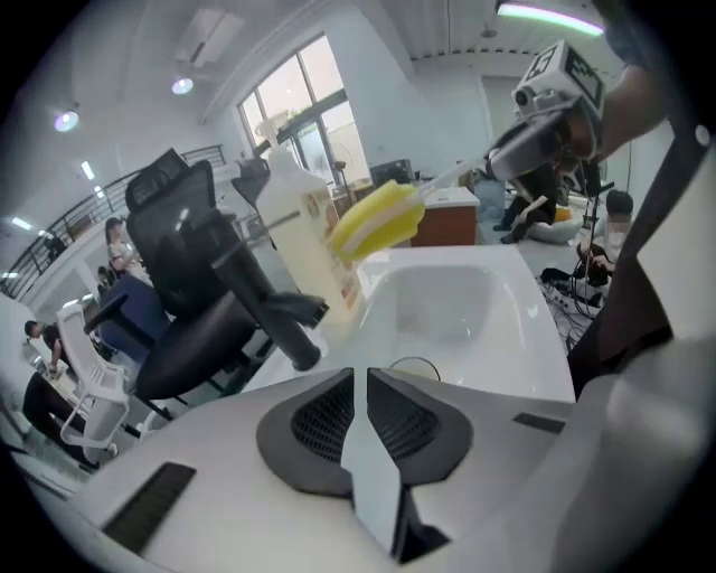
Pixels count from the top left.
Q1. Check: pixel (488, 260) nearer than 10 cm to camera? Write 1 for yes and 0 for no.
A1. 0

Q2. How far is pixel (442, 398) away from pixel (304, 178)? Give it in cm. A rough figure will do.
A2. Roughly 25 cm.

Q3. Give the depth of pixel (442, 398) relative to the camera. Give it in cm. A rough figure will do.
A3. Roughly 6 cm.

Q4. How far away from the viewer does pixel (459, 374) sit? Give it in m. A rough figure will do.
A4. Roughly 0.27 m.

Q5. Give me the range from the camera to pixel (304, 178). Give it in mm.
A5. Roughly 191 mm.

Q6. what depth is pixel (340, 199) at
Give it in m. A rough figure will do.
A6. Roughly 3.28 m.

